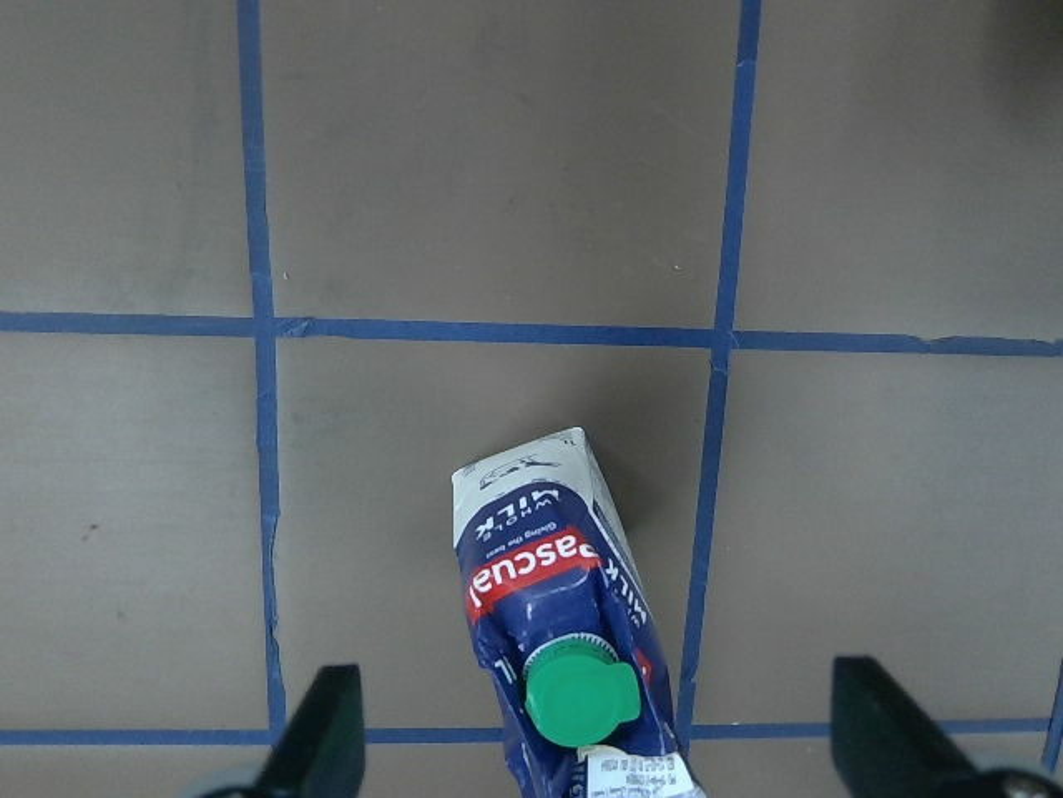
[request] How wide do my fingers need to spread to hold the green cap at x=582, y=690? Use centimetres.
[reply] 3.3 centimetres
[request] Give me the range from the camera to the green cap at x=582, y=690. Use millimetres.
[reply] 236 millimetres
